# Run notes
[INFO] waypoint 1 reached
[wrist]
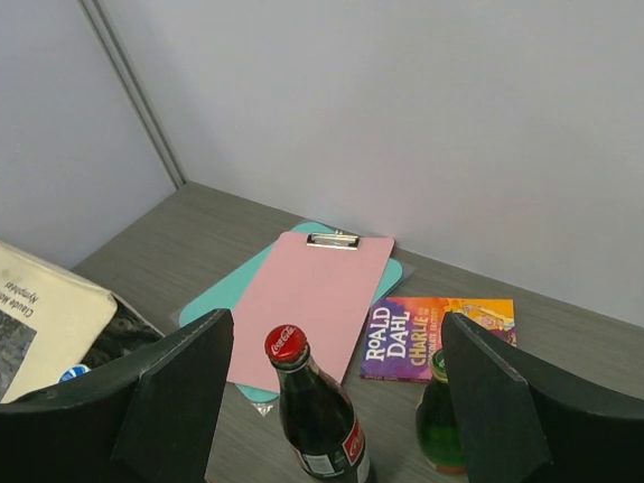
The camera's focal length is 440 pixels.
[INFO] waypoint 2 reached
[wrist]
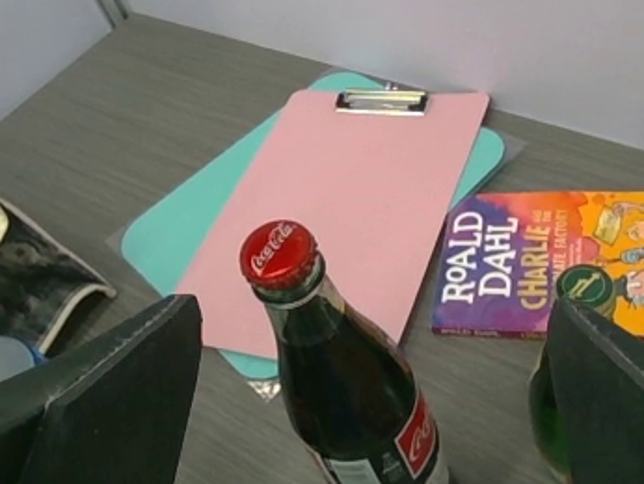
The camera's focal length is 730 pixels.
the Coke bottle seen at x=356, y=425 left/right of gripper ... Left.
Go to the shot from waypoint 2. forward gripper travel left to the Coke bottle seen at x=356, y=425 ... 5.3 cm.
